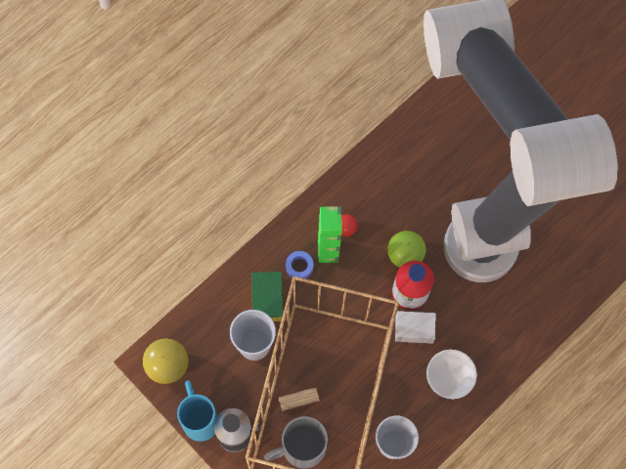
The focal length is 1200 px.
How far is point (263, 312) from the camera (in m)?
2.231
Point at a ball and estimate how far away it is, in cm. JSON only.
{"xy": [348, 225], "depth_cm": 228.4}
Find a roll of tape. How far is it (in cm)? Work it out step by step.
Location: (299, 256)
Endpoints: (286, 264), (312, 264)
Apparent span = 312 - 286 = 26 px
True span ≈ 5.0 cm
Depth = focal length * true span / apparent span = 1200 * 5.0 / 26 = 230.8 cm
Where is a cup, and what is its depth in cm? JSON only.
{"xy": [252, 333], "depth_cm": 225.5}
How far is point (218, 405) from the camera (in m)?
2.216
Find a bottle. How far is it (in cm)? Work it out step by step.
Location: (233, 430)
Endpoints: (214, 430), (251, 430)
Apparent span = 251 - 214 = 37 px
True span ≈ 6.5 cm
Depth = focal length * true span / apparent span = 1200 * 6.5 / 37 = 210.8 cm
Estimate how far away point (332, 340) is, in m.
2.257
